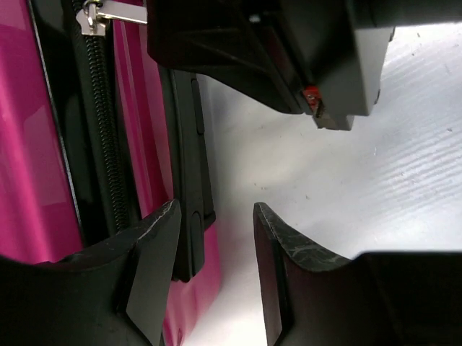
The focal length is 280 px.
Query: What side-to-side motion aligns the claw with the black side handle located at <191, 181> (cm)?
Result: 1.4 cm left
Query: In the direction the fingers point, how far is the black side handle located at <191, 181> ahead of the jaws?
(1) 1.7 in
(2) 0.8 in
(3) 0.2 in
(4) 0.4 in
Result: 2
